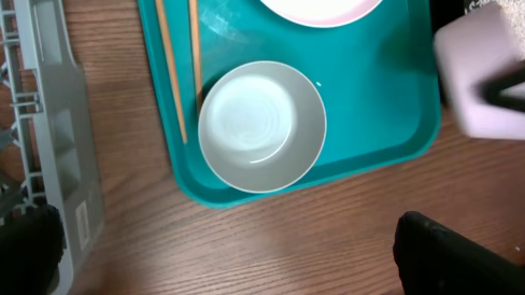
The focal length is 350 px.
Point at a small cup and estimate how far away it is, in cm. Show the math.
Position in the image: (264, 117)
Endpoints: (263, 61), (263, 192)
Size in the image = 192 − 61 = 131 px
True size ≈ 12.2 cm
Depth = focal length × true size ÷ size in the image = 350 × 12.2 ÷ 131 = 32.6 cm
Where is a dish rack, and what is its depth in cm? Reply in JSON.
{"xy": [15, 4], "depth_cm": 22.0}
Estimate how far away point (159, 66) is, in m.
0.333
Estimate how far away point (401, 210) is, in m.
0.410
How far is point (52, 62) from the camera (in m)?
0.258
